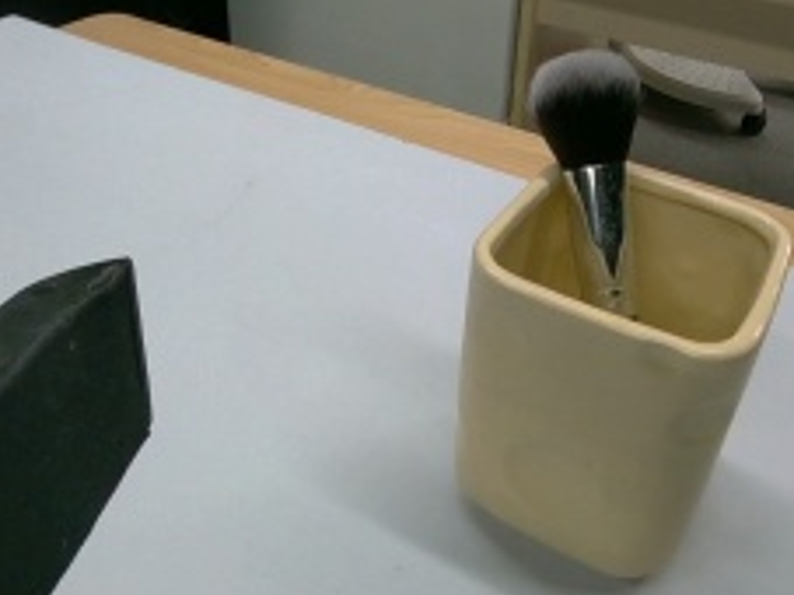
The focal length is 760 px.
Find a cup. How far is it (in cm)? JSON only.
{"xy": [620, 376], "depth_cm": 19.8}
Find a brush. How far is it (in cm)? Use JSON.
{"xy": [592, 159], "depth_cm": 24.0}
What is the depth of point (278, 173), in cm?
46.0
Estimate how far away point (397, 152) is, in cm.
48.6
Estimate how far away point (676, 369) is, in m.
0.189
